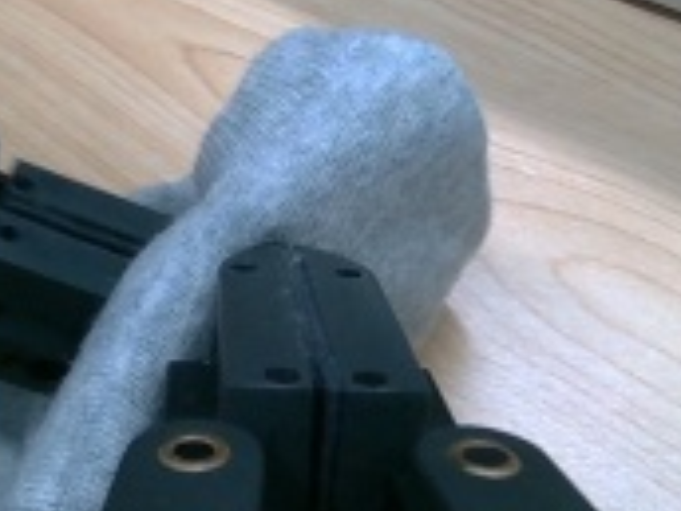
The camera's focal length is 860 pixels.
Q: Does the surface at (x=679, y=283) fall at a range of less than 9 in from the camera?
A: yes
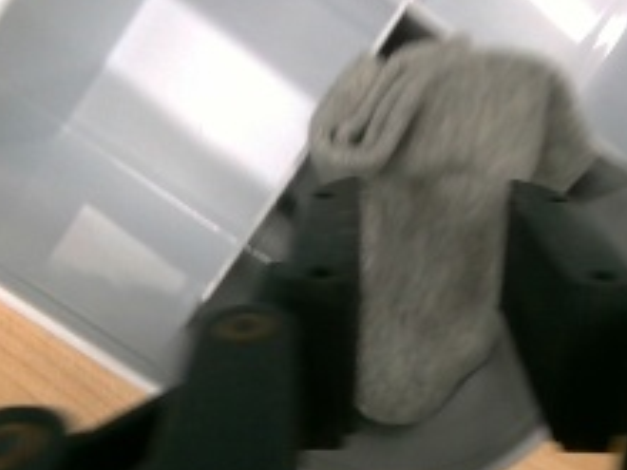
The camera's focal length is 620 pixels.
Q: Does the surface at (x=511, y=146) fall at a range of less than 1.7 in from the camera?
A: no
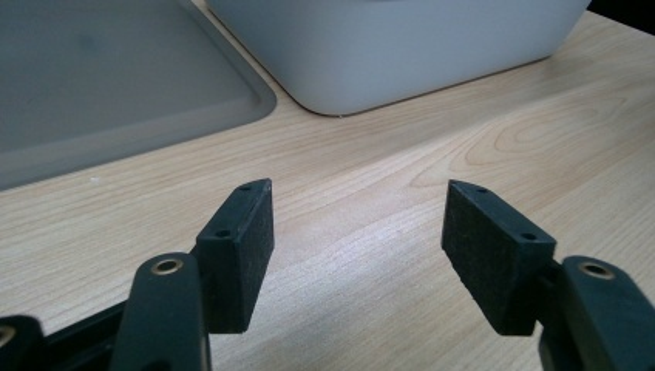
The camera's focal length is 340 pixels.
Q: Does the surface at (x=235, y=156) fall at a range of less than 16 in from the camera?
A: yes
